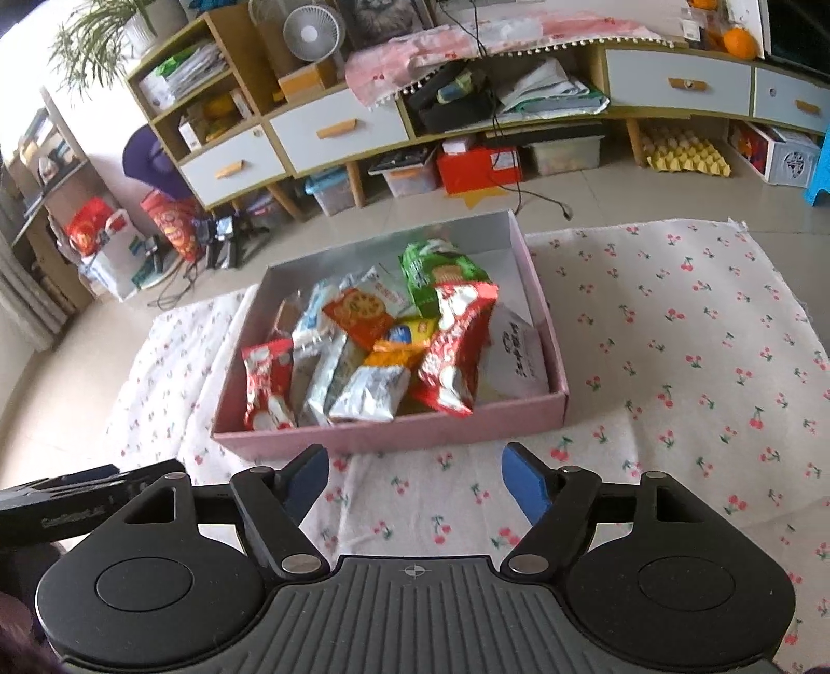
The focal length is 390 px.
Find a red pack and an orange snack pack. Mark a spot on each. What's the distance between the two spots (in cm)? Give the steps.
Red pack: pixel (447, 375), depth ≈ 21.5 cm
Orange snack pack: pixel (367, 310), depth ≈ 29.8 cm
Offset across the image ≈ 7.2 cm
Depth offset = 29.8 − 21.5 = 8.3 cm
Distance = √(offset across the image² + depth offset²) = √(7.2² + 8.3²) = 11.0 cm
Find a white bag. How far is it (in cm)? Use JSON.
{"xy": [119, 258], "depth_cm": 132.7}
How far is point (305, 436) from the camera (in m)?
0.244
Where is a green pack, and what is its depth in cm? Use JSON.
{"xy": [430, 263], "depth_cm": 27.6}
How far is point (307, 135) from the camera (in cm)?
92.3
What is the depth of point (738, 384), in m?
0.206
